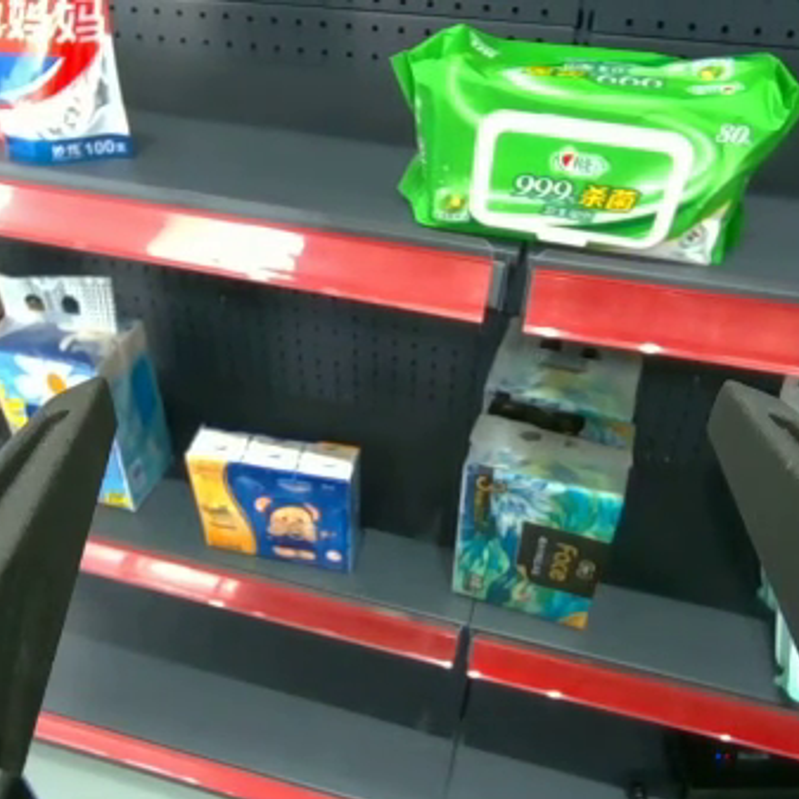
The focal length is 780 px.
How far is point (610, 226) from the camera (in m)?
0.454
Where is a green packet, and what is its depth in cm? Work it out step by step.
Pixel: (593, 145)
Edge pixels: (418, 127), (761, 162)
Size in the image = sqrt((761 - 418)^2 + (162 - 127)^2) = 345 px
Physical size: about 18.7 cm
Depth = focal length * physical size / size in the image = 780 * 18.7 / 345 = 42.3 cm
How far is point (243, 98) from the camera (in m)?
0.654
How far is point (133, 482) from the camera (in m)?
0.795
